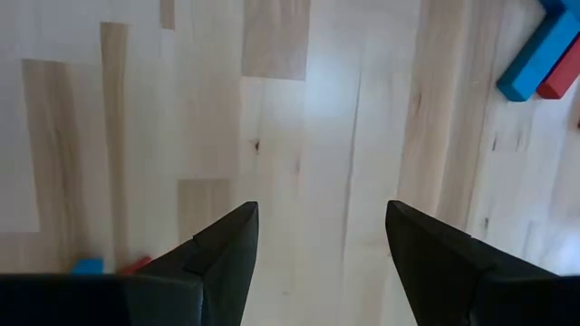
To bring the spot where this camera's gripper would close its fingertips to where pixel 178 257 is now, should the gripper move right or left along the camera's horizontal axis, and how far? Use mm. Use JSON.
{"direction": "left", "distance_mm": 36}

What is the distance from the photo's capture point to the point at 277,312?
0.822 ft

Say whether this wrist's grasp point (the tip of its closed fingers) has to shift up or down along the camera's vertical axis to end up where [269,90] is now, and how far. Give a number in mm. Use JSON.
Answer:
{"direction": "up", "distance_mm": 72}

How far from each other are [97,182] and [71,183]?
0.02 m

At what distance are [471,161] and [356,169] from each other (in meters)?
0.11

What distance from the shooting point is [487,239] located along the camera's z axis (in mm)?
285

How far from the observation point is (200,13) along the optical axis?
0.19 meters

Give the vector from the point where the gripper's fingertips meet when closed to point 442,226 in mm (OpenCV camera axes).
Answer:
(31, -1, -28)

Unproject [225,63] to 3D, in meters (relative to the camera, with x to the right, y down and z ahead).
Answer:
(-0.047, -0.069, 0.200)

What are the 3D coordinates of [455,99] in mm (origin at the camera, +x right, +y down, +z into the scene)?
(136, -55, 245)

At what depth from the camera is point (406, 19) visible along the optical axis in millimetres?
222

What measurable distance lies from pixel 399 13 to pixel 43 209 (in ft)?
0.94

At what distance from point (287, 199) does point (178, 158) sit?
0.282ft

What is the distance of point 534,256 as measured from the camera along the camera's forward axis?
30.4cm

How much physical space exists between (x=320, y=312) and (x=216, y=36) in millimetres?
240

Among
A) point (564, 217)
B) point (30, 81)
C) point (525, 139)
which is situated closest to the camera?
point (30, 81)

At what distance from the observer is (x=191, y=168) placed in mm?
210

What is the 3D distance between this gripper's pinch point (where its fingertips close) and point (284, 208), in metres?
0.12

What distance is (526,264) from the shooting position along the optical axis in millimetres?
61

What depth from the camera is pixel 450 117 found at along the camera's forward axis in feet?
0.81

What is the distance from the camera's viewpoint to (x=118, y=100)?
0.19 m

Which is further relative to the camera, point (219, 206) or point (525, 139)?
point (525, 139)

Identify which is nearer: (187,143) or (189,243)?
(189,243)

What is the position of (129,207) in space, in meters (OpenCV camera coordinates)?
(-0.117, 0.030, 0.206)

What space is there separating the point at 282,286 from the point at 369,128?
0.15m

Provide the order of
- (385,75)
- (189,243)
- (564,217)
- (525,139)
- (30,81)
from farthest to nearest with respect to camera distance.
(564,217) > (525,139) > (385,75) > (30,81) > (189,243)

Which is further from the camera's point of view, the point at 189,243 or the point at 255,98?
the point at 255,98
